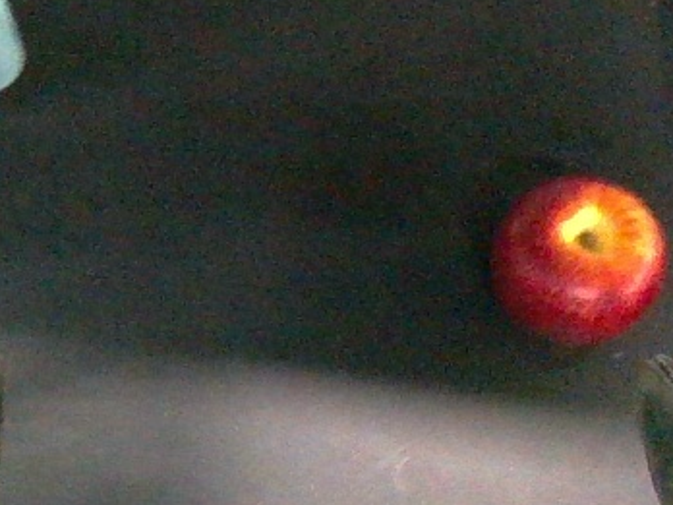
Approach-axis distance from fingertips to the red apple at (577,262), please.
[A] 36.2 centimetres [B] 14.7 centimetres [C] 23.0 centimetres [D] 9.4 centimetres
C

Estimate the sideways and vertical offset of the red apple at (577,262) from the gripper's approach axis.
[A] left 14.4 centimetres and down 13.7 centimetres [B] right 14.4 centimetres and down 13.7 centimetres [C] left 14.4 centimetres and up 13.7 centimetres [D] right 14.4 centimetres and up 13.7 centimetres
B

